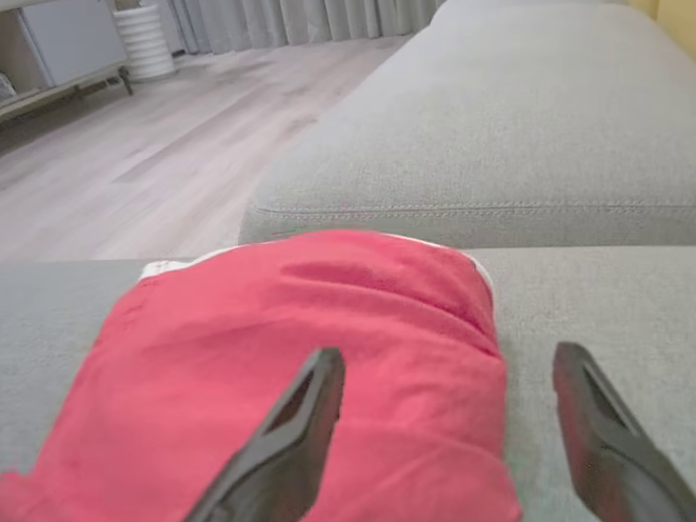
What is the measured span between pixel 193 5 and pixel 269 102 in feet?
5.776

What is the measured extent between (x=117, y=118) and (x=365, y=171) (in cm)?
233.2

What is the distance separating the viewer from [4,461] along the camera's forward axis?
22.5 centimetres

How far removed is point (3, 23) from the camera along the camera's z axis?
2.435m

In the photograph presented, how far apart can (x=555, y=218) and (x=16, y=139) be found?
8.867 ft

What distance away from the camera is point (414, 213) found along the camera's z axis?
487 mm

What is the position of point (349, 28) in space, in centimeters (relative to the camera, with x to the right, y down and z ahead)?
(2.4, -145.6, 349.6)

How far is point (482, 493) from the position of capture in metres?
0.130

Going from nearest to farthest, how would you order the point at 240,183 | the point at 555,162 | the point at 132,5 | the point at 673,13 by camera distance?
1. the point at 555,162
2. the point at 673,13
3. the point at 240,183
4. the point at 132,5

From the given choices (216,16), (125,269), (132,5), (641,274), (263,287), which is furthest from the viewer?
(216,16)

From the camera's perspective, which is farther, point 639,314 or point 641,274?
point 641,274

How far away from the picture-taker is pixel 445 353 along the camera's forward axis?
0.166 meters

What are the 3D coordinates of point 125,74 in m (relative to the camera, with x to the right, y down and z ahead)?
(-1.114, -0.944, 2.992)

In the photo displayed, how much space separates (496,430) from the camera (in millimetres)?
156

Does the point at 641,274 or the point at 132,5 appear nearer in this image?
the point at 641,274

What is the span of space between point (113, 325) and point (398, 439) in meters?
0.150

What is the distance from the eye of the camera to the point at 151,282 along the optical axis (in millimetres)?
254

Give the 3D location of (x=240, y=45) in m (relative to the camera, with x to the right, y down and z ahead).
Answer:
(-0.683, -1.408, 3.765)

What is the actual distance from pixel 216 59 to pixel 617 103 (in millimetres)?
3390

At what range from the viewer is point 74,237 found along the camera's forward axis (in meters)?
1.479

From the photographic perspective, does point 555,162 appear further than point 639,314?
Yes

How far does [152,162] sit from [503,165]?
1.636 meters

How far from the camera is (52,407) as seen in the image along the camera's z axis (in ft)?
0.820
